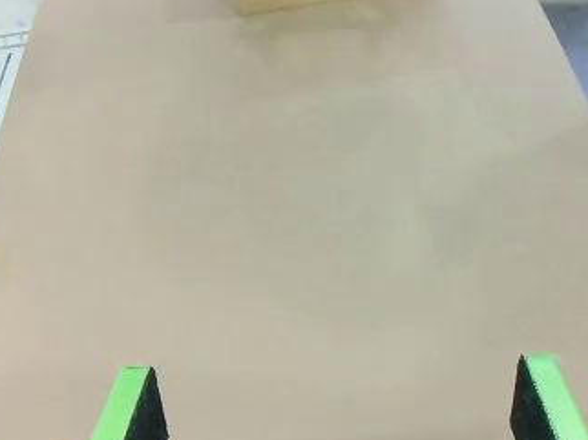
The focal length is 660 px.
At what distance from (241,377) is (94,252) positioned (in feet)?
0.563

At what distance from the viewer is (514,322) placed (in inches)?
19.21

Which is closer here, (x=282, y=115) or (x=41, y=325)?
(x=41, y=325)

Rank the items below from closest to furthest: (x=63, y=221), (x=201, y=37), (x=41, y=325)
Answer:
(x=41, y=325), (x=63, y=221), (x=201, y=37)

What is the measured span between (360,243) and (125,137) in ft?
0.821

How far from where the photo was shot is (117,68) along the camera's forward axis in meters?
0.678

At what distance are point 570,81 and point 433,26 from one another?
159 millimetres

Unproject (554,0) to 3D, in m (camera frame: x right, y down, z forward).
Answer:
(0.903, -0.759, 2.109)

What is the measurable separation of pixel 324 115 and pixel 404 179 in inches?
4.08

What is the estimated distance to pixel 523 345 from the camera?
1.559ft

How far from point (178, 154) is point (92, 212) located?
9.6cm

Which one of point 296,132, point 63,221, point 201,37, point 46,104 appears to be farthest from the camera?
point 201,37

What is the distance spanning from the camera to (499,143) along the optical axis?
1.930 feet

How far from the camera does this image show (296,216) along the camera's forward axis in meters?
0.557

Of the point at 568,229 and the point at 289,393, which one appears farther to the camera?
the point at 568,229

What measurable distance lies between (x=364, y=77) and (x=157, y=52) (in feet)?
0.734

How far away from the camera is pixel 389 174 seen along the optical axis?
57.6cm

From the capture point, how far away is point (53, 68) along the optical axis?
68.7 centimetres

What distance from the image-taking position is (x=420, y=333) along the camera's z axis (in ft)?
1.606

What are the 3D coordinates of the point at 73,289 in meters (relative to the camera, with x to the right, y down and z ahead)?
(-0.182, 0.058, 0.528)

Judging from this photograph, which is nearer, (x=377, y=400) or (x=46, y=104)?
(x=377, y=400)

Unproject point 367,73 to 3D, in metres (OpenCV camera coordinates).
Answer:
(0.073, -0.145, 0.650)

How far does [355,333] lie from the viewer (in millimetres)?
493
